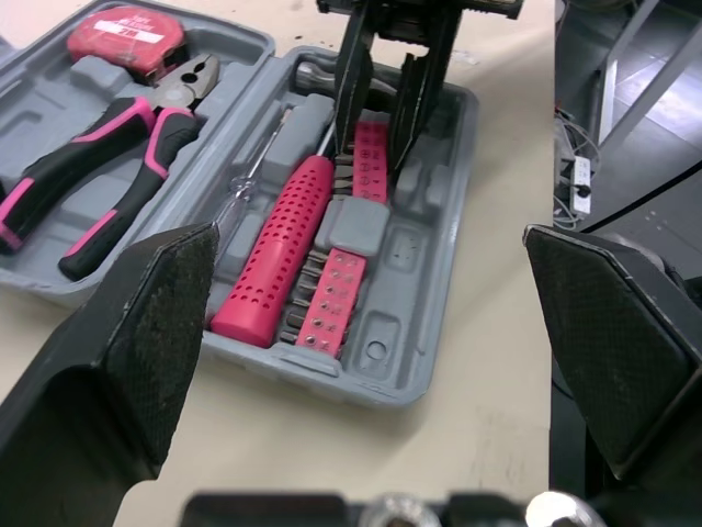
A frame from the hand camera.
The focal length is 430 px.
I need the width of the screwdriver at (247, 317). Measure in inches.
0.9 inches
What depth does the camera see the grey plastic tool case at (52, 98) at?
a) 8.8 inches b) 4.3 inches
a
